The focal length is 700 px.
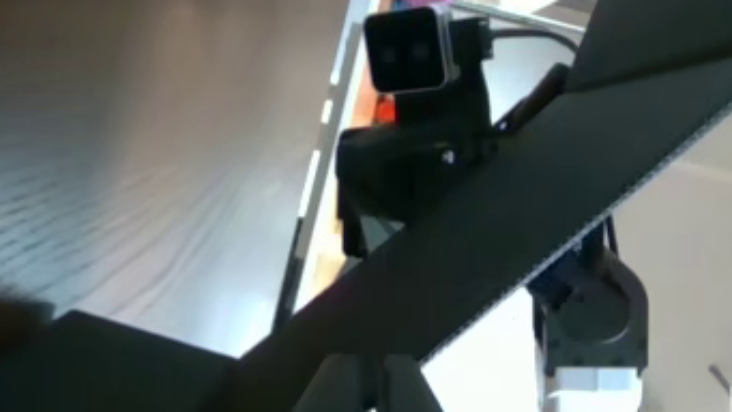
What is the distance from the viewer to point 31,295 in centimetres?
29.1

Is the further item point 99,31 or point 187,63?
point 187,63

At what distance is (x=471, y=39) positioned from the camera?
1.133 ft

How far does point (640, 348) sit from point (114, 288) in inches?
11.48

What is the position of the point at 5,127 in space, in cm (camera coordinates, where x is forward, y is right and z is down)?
(23.5, -12.3, -2.7)

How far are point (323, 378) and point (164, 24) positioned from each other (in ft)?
0.967

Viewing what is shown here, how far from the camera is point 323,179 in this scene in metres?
1.254

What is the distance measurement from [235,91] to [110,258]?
0.575ft

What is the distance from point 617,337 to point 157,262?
0.904ft

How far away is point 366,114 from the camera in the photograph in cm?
134.8

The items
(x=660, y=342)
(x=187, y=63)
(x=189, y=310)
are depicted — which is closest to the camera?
(x=187, y=63)

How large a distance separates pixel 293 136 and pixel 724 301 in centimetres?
300.7

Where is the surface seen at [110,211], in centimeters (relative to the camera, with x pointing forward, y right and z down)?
(34.4, -12.5, 0.2)

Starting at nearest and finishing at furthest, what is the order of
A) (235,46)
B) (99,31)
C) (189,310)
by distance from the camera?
1. (99,31)
2. (235,46)
3. (189,310)

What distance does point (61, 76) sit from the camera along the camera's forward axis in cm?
26.0

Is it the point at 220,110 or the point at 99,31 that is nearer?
the point at 99,31

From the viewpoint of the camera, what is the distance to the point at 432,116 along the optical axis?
0.338 m

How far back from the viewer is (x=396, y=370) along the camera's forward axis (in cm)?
8.7

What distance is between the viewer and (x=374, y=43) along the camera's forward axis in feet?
1.134

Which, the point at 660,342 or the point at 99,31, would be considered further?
the point at 660,342

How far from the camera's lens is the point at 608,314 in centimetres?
39.2

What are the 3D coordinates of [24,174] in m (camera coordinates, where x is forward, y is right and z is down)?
(0.257, -0.126, -0.012)

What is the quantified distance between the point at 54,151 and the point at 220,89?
196 millimetres
